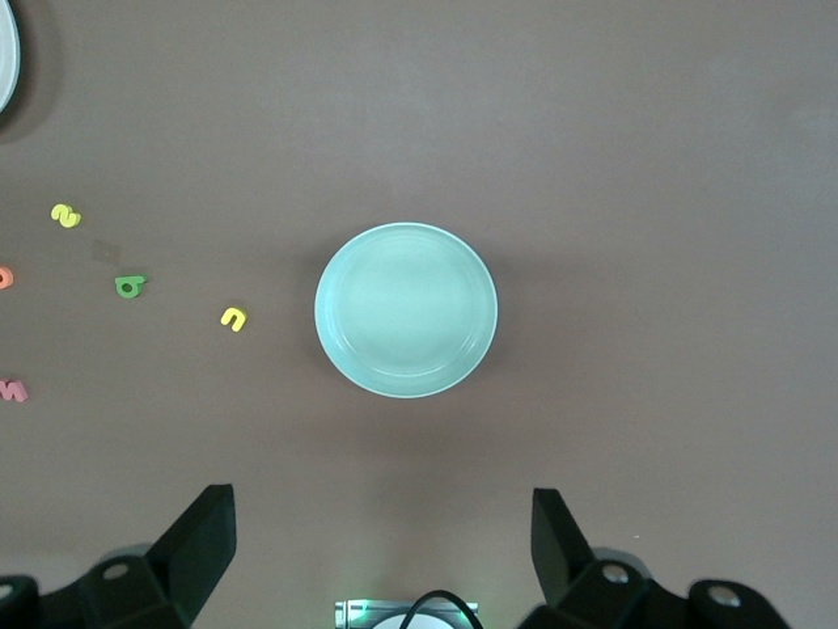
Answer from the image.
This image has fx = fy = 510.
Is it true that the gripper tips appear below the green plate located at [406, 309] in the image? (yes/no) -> Yes.
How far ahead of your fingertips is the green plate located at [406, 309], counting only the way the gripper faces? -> 0.413 m.
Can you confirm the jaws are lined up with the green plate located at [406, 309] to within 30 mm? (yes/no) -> Yes.
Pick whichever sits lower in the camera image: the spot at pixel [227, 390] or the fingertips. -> The fingertips.
